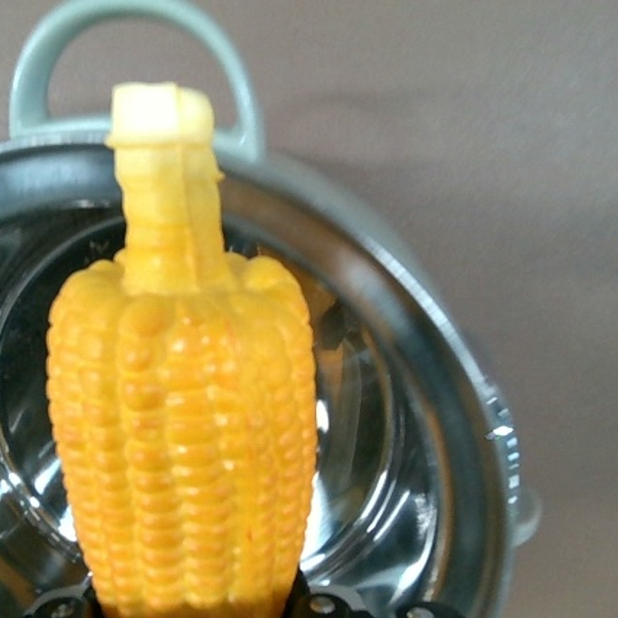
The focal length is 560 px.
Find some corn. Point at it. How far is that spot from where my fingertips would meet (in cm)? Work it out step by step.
Where the fingertips would meet: pixel (207, 554), depth: about 16.4 cm
Corn: pixel (180, 363), depth: about 9.4 cm
Ahead = object depth - fingertip depth = 9.4 - 16.4 = -7.0 cm
Right of the fingertips: about 0.0 cm
Down from the fingertips: about -5.8 cm
Straight-line distance = sqrt(ahead^2 + right^2 + down^2) = sqrt((-7.0)^2 + 0.0^2 + (-5.8)^2) = 9.1 cm
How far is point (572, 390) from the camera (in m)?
0.279
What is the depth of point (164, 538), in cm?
10.3
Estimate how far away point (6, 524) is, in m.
0.257
